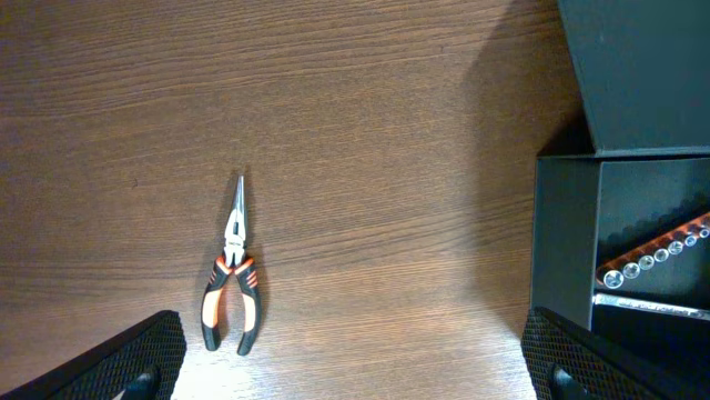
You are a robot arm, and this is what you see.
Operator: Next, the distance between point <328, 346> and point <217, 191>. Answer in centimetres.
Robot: About 18 centimetres.
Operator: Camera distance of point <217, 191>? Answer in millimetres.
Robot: About 326 millimetres.
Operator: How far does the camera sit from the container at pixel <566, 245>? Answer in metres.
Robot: About 0.28 metres.
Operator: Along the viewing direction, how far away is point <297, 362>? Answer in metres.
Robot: About 0.35 metres.
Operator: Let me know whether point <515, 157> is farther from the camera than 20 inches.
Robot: Nope.
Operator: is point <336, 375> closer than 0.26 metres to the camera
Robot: Nope.
